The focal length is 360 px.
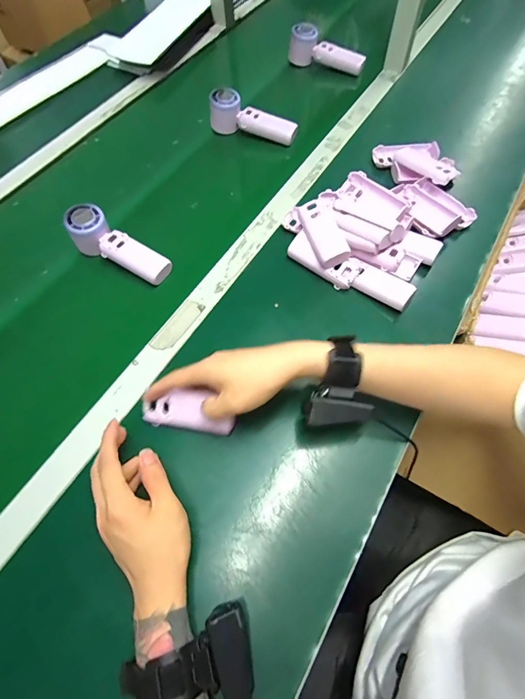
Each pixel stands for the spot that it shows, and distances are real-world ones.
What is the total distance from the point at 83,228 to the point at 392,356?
0.451 m

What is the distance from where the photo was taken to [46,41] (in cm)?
102.8

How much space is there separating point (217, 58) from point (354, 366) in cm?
97.9

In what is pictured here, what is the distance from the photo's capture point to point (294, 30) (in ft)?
2.477

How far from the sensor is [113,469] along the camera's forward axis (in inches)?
13.29

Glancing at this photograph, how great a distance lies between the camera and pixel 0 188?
623 mm

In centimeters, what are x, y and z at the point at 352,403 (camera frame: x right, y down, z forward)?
(9.2, 5.6, 37.5)

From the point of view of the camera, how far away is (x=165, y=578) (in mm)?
310

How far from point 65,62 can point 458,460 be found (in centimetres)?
111.4

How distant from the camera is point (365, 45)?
4.945ft

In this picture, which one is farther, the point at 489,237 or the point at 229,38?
the point at 229,38

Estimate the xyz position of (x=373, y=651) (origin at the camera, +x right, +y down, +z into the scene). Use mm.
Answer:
(124, 336, 404)

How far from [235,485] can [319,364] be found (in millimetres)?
171

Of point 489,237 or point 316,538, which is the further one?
point 489,237

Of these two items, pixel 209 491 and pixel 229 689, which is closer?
pixel 229 689

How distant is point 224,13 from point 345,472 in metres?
1.031

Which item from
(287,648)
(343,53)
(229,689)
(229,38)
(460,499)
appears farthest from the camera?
(229,38)

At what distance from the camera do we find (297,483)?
1.309 feet

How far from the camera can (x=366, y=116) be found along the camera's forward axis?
26.77 inches

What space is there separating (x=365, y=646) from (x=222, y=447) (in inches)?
10.96

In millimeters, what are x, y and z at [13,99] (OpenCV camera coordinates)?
(-522, -525, 764)

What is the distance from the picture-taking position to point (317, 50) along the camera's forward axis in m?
0.763

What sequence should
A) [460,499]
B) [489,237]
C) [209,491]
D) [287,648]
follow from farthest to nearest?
[489,237], [460,499], [209,491], [287,648]
